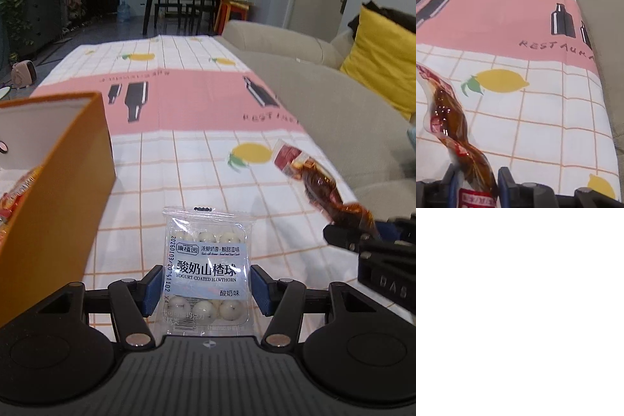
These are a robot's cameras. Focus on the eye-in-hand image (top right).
(1) Under 50 cm from the camera, pixel [455, 56]? Reply YES or NO.
Solution: YES
(2) depth of pixel [599, 38]
Round it.
Solution: 45 cm
(3) Say the depth of pixel [531, 41]. Round it.
Solution: 40 cm
(4) From where this photo was taken, how far away is pixel [526, 60]? Round it.
Solution: 36 cm
(5) How far does pixel [510, 138] lie from the point of view of this shot? Round it.
Solution: 25 cm
(6) Check whether the distance from the camera to pixel [474, 139] exceeds 60 cm. Reply YES or NO.
Solution: NO
(7) What's the z-distance of pixel [485, 110] from the camera? Round it.
Solution: 28 cm
